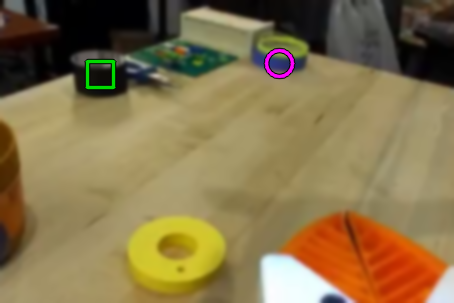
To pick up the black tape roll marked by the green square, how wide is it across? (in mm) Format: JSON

{"value_mm": 77}

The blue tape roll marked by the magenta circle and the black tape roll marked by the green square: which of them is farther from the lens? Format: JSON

{"value": "blue tape roll"}

